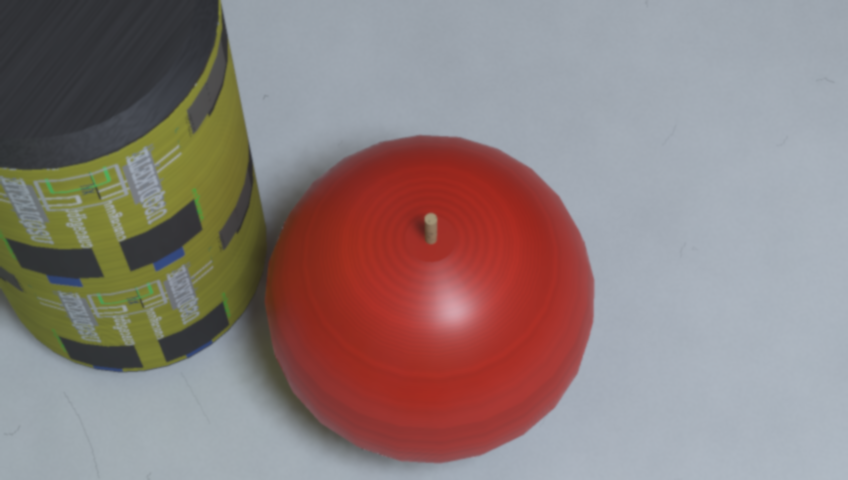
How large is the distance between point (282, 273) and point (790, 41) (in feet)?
0.536

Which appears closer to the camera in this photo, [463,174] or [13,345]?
[463,174]

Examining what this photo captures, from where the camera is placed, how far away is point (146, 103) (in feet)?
1.074

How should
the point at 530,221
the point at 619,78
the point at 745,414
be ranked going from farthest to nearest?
the point at 619,78
the point at 745,414
the point at 530,221

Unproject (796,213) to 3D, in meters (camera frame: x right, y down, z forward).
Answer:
(0.094, -0.007, 0.451)

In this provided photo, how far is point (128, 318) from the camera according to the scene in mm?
398

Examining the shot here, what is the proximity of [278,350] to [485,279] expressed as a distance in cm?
5.3

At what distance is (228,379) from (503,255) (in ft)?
0.304

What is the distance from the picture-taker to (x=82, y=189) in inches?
13.23

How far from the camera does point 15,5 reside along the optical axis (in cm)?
33.4

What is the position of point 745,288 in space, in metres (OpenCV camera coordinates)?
(0.080, 0.012, 0.443)

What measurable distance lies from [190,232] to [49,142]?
2.25 inches

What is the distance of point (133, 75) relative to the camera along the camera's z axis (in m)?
0.329

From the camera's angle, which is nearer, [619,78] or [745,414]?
[745,414]

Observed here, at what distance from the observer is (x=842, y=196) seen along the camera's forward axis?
45.3cm

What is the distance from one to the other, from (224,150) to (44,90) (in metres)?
0.050

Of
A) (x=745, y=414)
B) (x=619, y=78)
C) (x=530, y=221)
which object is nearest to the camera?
(x=530, y=221)

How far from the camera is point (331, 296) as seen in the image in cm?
37.5

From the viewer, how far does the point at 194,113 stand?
340mm

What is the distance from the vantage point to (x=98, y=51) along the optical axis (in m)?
0.331

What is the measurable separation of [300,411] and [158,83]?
0.126 metres

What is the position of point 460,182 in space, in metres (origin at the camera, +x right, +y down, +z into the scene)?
(0.008, -0.012, 0.381)

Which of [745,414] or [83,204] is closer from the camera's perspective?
[83,204]
